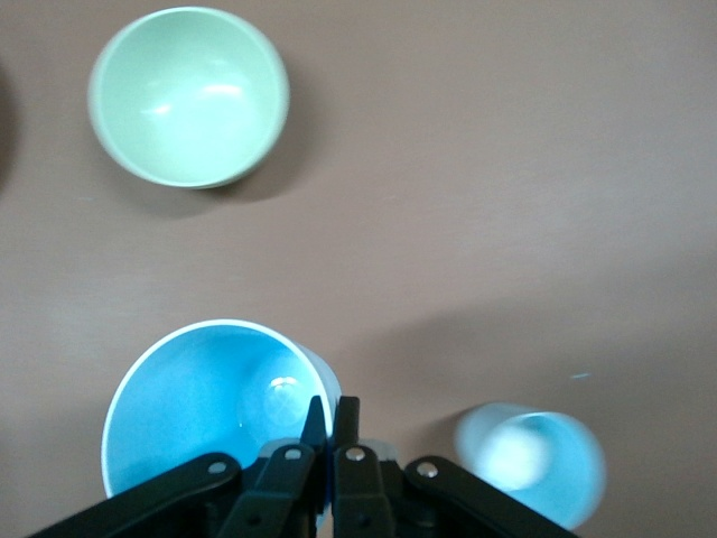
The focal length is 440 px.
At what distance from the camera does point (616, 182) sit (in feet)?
1.270

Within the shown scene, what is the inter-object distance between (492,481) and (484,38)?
1.238ft

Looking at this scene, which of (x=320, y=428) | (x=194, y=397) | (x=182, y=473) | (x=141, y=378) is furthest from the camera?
(x=194, y=397)

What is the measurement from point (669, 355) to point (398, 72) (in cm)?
34.4

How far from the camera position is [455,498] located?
9.9cm

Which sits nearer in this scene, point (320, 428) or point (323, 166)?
point (320, 428)

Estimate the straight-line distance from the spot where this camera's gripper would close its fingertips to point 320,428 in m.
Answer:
0.031

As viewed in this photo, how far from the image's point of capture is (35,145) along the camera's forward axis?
35.5 centimetres

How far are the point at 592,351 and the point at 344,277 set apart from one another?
0.729 feet

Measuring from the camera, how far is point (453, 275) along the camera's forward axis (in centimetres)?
36.9

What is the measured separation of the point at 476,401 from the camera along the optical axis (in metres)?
0.361

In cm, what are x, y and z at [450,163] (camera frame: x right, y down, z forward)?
(7.7, -9.6, 37.8)

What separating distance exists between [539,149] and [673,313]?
0.187m

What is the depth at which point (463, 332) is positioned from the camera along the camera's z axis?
36.5cm

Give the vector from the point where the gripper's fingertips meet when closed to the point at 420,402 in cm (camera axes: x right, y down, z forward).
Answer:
(5.9, 4.4, 19.4)

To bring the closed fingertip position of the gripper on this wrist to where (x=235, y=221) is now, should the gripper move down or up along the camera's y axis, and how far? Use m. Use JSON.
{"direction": "up", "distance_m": 0.106}

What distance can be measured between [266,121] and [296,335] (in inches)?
6.75

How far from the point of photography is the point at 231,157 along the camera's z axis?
0.349 m

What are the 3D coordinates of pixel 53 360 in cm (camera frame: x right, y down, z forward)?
(-24.4, 6.8, 34.1)

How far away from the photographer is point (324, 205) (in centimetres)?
36.6

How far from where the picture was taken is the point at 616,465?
1.197 ft

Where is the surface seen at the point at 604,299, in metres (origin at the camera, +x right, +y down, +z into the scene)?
(0.212, 0.023, 0.377)

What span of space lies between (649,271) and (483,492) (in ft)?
1.196

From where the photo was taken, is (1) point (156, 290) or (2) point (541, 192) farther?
(2) point (541, 192)

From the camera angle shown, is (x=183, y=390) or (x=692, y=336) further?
(x=692, y=336)

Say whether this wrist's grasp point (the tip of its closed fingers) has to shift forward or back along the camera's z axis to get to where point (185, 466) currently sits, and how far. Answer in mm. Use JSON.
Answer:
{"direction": "back", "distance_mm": 54}

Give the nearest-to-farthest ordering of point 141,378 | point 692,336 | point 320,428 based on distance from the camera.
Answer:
point 320,428, point 141,378, point 692,336
